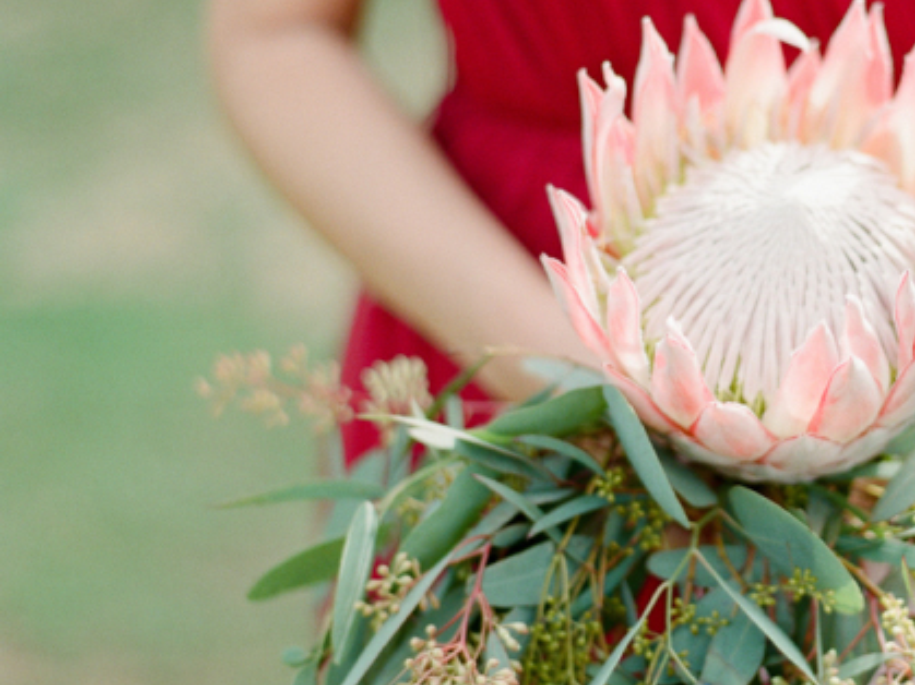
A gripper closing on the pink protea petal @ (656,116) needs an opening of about 16 millimeters.
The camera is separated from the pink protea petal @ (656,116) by 1048 millimeters.
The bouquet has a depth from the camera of 1075 millimeters.
